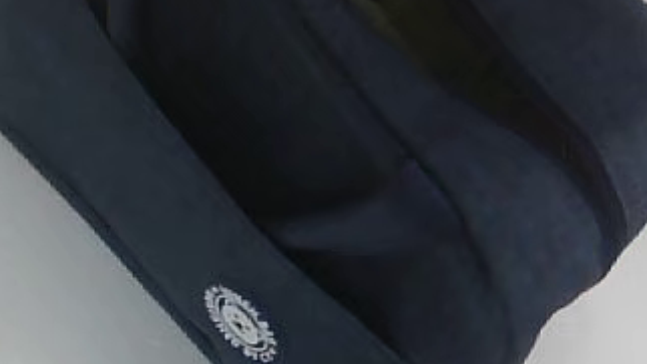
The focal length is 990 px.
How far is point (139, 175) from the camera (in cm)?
33.8
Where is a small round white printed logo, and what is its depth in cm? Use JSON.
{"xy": [240, 326], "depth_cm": 35.2}
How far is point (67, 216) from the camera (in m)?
0.406
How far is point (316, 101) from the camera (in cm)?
26.0
